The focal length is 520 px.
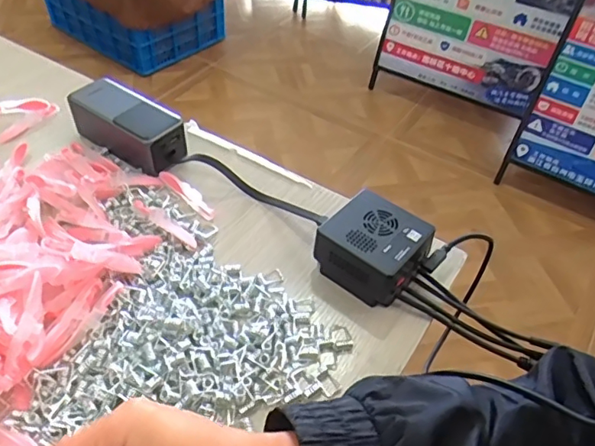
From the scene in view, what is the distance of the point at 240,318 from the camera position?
0.423m

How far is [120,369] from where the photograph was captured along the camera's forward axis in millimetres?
378

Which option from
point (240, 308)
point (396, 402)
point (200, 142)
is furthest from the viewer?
point (200, 142)

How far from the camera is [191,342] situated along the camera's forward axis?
15.65 inches

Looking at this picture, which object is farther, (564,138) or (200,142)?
(564,138)

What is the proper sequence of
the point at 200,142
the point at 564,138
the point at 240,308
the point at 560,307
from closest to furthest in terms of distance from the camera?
1. the point at 240,308
2. the point at 200,142
3. the point at 560,307
4. the point at 564,138

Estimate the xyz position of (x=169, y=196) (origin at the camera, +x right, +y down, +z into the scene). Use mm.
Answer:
(-127, -26, 520)

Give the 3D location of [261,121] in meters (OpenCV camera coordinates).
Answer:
(-0.123, -0.351, 1.788)

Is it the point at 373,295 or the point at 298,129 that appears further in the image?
the point at 298,129

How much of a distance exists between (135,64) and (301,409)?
1.872m

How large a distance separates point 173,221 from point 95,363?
15.3 centimetres

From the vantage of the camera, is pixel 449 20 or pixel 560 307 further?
pixel 449 20

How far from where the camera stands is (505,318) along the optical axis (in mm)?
1359

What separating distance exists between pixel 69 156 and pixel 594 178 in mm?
1550

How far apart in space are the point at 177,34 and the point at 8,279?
65.16 inches

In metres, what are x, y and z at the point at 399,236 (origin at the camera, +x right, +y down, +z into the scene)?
(0.086, 0.011, 0.438)

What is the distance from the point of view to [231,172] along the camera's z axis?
20.73 inches

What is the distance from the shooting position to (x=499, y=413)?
1.051ft

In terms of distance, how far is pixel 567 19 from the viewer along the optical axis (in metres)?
1.914

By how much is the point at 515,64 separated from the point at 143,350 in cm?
188.1

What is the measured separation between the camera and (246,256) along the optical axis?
0.478m

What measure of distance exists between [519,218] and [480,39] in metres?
0.685

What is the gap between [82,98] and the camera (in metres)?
0.565
